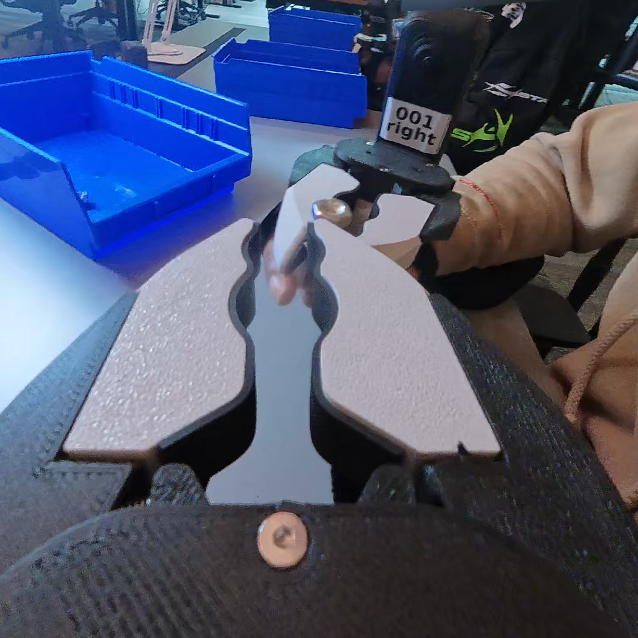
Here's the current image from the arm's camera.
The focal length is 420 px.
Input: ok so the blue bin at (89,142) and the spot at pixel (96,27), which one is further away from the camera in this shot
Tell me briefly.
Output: The spot at pixel (96,27) is the more distant one.
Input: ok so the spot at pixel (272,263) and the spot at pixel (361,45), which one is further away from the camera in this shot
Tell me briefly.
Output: The spot at pixel (361,45) is the more distant one.
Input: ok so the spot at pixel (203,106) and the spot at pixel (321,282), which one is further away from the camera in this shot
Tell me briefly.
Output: The spot at pixel (203,106) is the more distant one.
